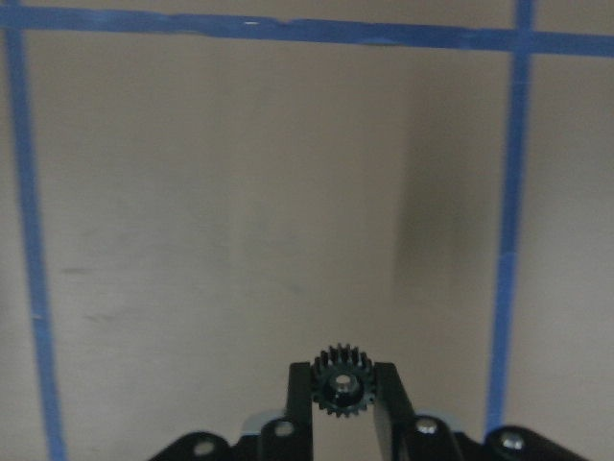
**How far into the scene is the point at (x=102, y=226), counting from the camera, in meters?**
In camera coordinates, the point at (x=102, y=226) has a depth of 0.224 m.

**Which of the point at (x=301, y=424) or the point at (x=79, y=299) is the shorter distance from the camera?**
From the camera's viewpoint, the closer of the point at (x=301, y=424) and the point at (x=79, y=299) is the point at (x=301, y=424).

**Give an estimate of the distance between the point at (x=120, y=326) and the point at (x=282, y=77). (Unit: meters)**
The distance separating the point at (x=120, y=326) and the point at (x=282, y=77) is roughly 0.151 m.

**What distance separates the point at (x=120, y=326) from the camera, in meters?**
The distance between the lens and the point at (x=120, y=326) is 0.233 m.

**is the camera less than 0.5 m away from the point at (x=282, y=77)**
Yes

